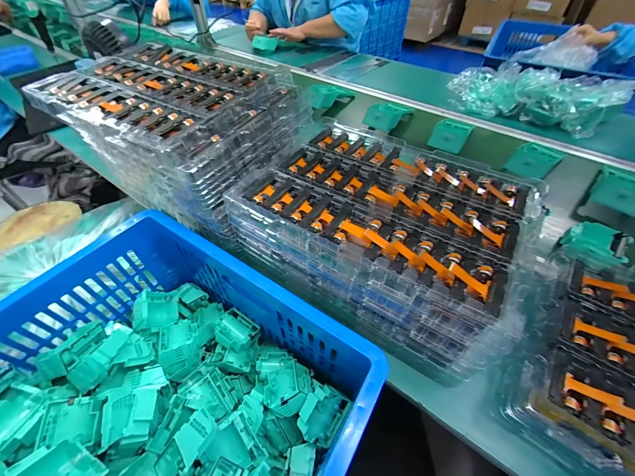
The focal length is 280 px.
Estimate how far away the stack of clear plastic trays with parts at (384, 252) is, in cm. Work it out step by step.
Opposite edges: (223, 197), (525, 295)
Actual size ≈ 49.8 cm
Apparent size = √((525 - 223)² + (295 - 197)²) = 318 px
Depth = focal length · actual size / apparent size = 280 · 49.8 / 318 = 43.8 cm
